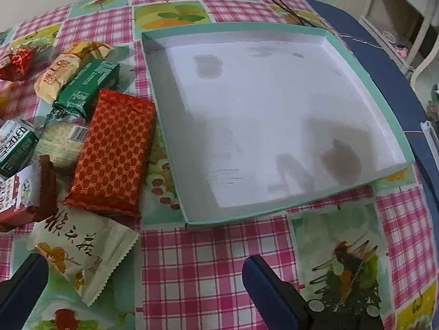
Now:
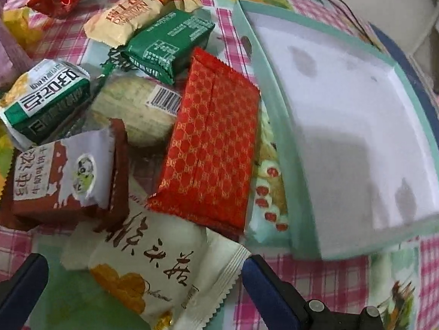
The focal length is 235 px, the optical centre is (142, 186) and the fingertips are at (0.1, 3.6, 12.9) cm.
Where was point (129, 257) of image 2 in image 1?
[56, 237]
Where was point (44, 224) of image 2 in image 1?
[17, 227]
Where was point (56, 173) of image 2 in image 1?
[15, 192]
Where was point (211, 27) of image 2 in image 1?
[115, 67]
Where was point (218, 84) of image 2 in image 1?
[114, 113]
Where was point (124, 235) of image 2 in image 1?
[54, 224]
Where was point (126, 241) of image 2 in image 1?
[55, 227]
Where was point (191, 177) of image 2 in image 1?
[90, 182]
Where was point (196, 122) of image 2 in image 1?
[95, 145]
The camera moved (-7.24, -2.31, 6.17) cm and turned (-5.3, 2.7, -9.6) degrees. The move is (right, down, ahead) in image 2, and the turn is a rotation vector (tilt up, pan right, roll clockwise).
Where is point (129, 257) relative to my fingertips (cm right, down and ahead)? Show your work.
Match in image 1: (56, 237)
Lens distortion: too large to triangulate
Estimated depth ~ 10.9 cm
Right of the camera = (x - centre x) * depth / focal length = (129 - 142) * 10.9 / 235 = -0.6 cm
Down from the camera = (y - centre y) * depth / focal length = (257 - 186) * 10.9 / 235 = 3.3 cm
Offset = (right, down, depth) - fingertips = (-0.6, 3.3, 10.9) - (0.1, 3.6, 12.9) = (-0.7, -0.3, -2.0) cm
Would closing now pinch that exact spot? yes
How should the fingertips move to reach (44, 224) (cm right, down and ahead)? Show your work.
Match in image 1: (17, 227)
Lens distortion: too large to triangulate
Estimated depth ~ 13.2 cm
Right of the camera ~ -6.0 cm
Down from the camera ~ 2.3 cm
Offset = (right, down, depth) - fingertips = (-6.0, 2.3, 13.2) - (0.1, 3.6, 12.9) = (-6.1, -1.3, 0.3) cm
Would closing now pinch that exact spot? no
